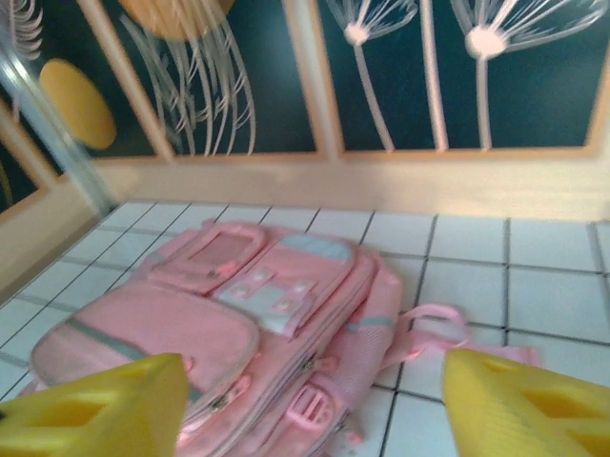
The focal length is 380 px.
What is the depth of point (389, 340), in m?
0.378
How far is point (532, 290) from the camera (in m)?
0.441
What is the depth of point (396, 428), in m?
0.359
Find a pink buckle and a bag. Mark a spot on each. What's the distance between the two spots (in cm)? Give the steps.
Pink buckle: pixel (310, 411), depth ≈ 33.0 cm
Bag: pixel (280, 318), depth ≈ 38.6 cm
Offset across the image ≈ 7.6 cm
Depth offset = 38.6 − 33.0 = 5.6 cm
Distance = √(offset across the image² + depth offset²) = √(7.6² + 5.6²) = 9.4 cm
